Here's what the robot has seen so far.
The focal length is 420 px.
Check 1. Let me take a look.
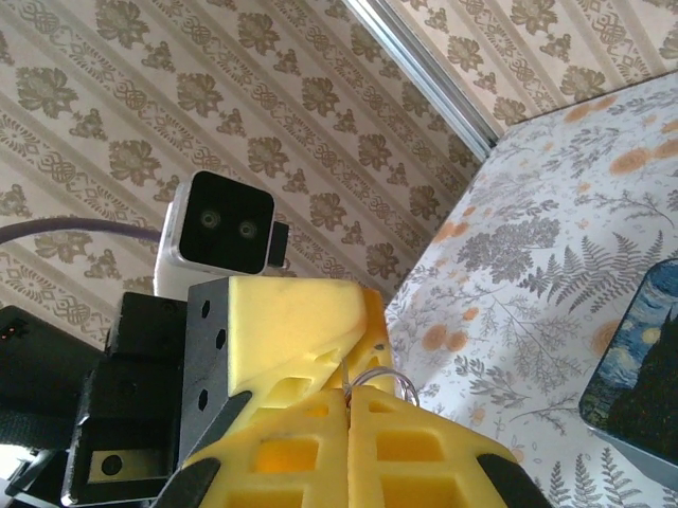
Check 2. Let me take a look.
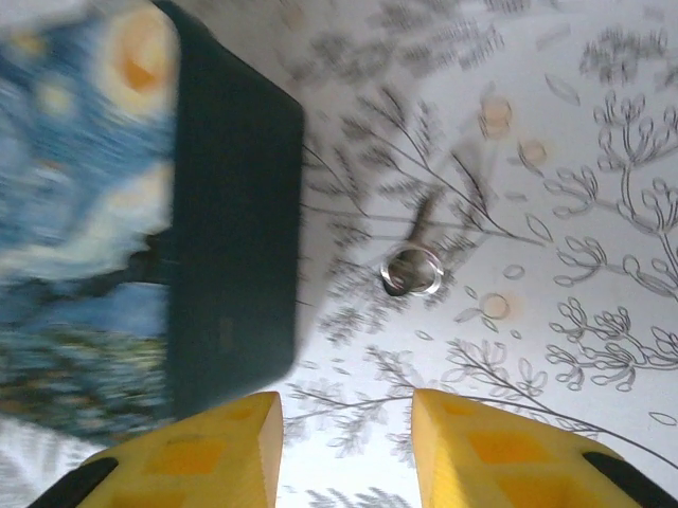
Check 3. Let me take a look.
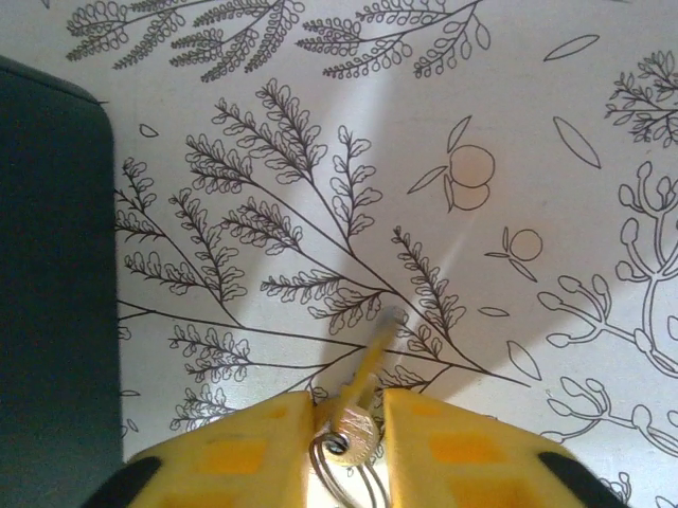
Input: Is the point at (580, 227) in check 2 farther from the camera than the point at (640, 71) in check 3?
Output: Yes.
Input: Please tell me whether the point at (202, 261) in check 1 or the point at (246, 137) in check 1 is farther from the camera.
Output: The point at (246, 137) in check 1.
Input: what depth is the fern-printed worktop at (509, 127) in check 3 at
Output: 0.084m.
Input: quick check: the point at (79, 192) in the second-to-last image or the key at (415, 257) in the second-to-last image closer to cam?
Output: The point at (79, 192) in the second-to-last image.
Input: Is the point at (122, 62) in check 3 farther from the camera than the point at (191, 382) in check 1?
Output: No.
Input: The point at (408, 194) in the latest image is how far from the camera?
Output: 0.087m.
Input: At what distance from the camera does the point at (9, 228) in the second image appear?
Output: 0.135m.
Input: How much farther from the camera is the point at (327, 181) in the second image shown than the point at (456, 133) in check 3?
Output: 0.088m.
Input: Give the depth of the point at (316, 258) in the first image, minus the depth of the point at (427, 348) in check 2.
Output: 0.551m.
